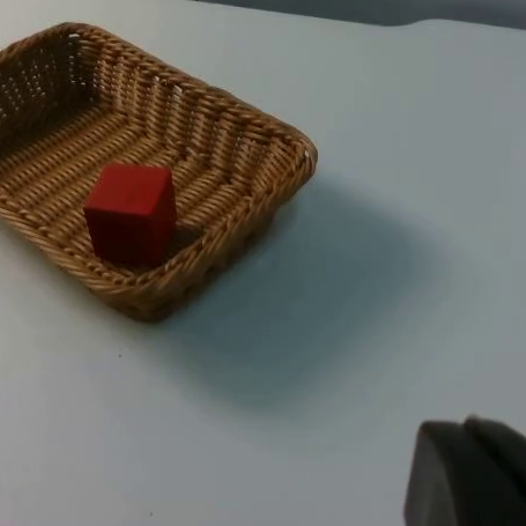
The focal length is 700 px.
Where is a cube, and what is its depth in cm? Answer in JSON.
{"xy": [131, 213], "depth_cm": 47.2}
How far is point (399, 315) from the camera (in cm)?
48.0
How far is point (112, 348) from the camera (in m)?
0.474
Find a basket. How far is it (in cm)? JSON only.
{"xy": [207, 99], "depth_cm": 55.1}
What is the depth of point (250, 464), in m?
0.414
